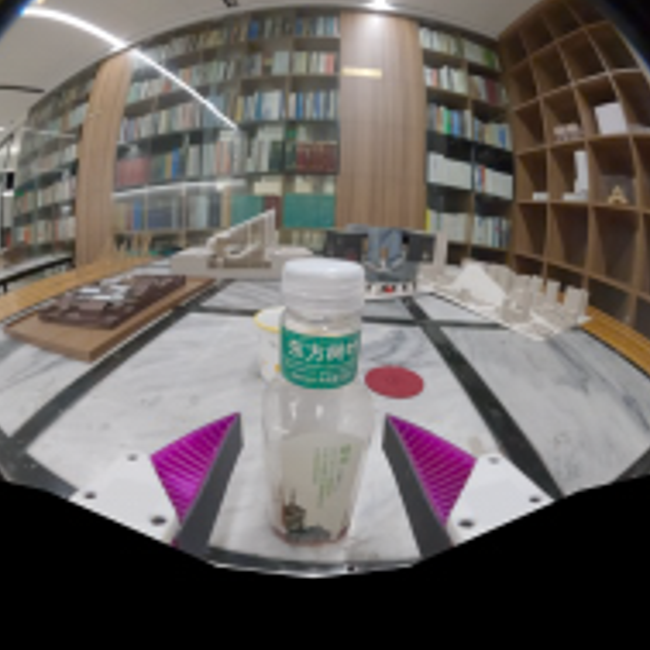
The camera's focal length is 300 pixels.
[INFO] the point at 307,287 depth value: 0.13 meters
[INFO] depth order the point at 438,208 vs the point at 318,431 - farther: the point at 438,208
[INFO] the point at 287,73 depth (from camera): 1.91 meters
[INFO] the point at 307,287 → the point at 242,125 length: 2.70 meters
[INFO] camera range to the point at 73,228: 2.42 meters
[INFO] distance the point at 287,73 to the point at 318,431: 2.86 meters
